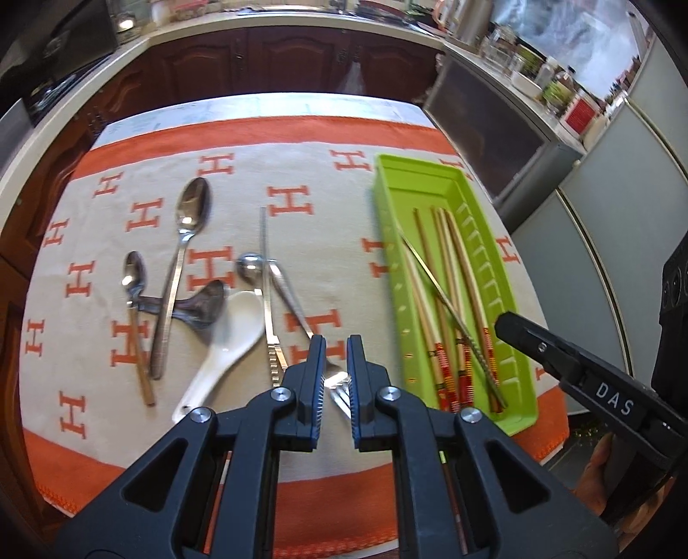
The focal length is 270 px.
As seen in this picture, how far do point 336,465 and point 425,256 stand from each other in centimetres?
21.8

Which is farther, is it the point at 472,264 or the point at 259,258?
the point at 472,264

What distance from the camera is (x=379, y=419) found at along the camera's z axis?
0.071m

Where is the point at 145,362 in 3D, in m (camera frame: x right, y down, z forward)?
(-0.166, 0.080, 0.174)

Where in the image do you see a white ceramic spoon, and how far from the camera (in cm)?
(232, 340), 19.7 cm

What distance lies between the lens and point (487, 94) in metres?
0.596

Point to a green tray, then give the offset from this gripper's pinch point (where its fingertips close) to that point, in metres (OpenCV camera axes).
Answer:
(383,202), offset (0.047, -0.103, 0.127)

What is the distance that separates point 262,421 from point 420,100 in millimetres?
1214

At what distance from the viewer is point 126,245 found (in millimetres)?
220

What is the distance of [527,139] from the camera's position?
51.1 centimetres

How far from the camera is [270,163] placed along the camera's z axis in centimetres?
30.4

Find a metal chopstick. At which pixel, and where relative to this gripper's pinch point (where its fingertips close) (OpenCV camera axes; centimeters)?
[267,293], offset (-6.1, -1.5, 9.5)

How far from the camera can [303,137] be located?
1.107 ft

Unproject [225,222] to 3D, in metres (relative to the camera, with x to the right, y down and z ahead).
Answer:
(-0.115, -0.049, 0.253)

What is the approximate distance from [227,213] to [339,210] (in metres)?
0.122

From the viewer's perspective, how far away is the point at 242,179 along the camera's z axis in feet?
0.932

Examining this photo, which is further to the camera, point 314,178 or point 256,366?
point 314,178

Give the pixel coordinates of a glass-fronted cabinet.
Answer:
[486,129]

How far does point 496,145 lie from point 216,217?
2.570ft

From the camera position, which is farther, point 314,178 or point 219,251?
point 314,178

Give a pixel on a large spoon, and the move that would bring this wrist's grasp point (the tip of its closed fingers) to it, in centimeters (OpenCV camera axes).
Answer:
(189, 224), offset (-14.7, -8.1, 10.3)

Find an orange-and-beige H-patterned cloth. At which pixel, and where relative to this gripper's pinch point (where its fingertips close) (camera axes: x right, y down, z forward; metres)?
(301, 172), offset (-0.043, -0.152, 0.172)

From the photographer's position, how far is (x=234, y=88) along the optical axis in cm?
74.3
